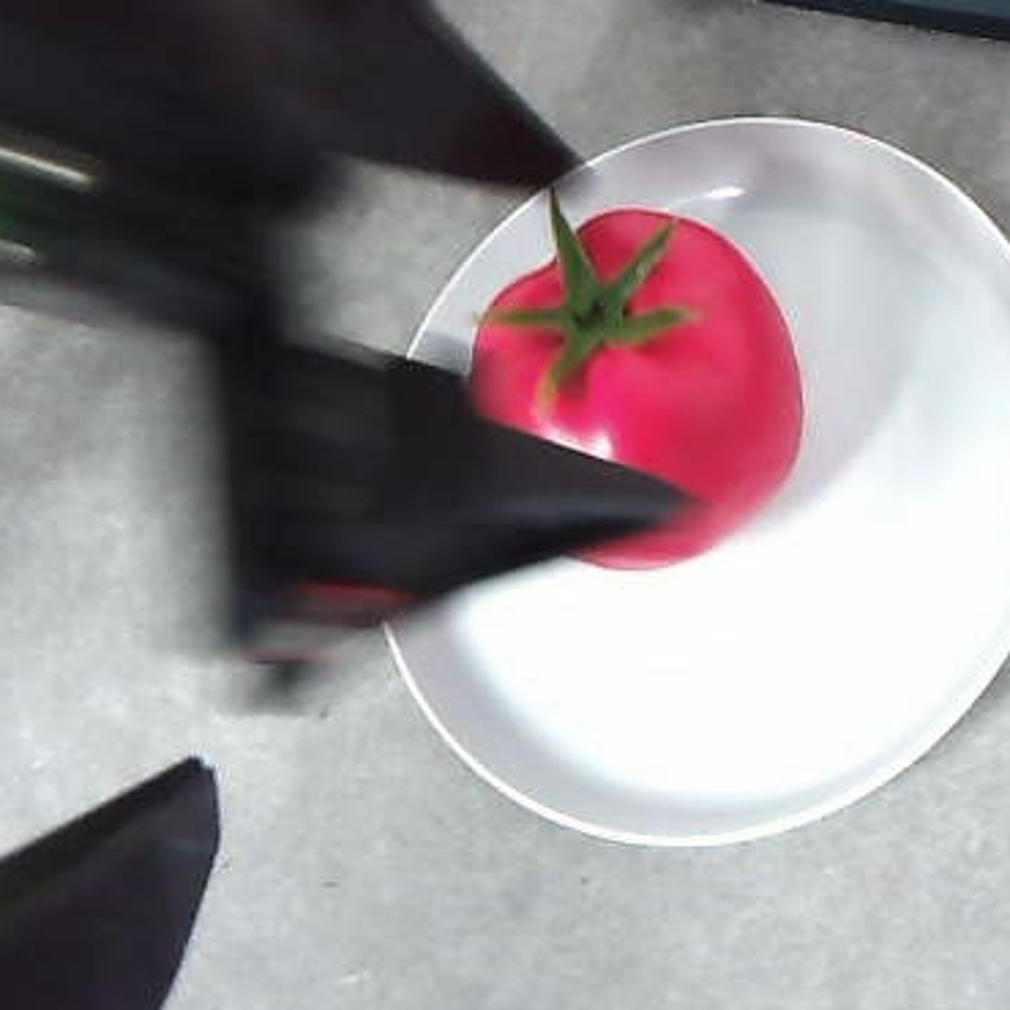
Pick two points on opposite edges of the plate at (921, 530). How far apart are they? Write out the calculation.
Actual span ≈ 17.8 cm
Opposite edges: (626, 842), (896, 150)
Apparent span = √((896 - 626)² + (842 - 150)²) = 743 px
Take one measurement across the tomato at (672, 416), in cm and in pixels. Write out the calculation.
Actual span ≈ 7.4 cm
Opposite edges: (555, 245), (745, 522)
Apparent span = √((745 - 555)² + (522 - 245)²) = 336 px
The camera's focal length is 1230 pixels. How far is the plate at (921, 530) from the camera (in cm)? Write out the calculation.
Distance = focal length · actual span / apparent span = 1230 · 17.8 / 743 = 29.5 cm
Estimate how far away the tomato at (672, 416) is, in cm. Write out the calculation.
Distance = focal length · actual span / apparent span = 1230 · 7.4 / 336 = 27.1 cm
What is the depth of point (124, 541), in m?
0.40
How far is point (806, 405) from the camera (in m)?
0.31
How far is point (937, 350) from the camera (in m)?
0.30
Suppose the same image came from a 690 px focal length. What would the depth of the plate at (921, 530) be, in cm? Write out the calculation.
Distance = focal length · actual span / apparent span = 690 · 17.8 / 743 = 16.5 cm
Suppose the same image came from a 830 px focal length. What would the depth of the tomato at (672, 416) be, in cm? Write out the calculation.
Distance = focal length · actual span / apparent span = 830 · 7.4 / 336 = 18.3 cm
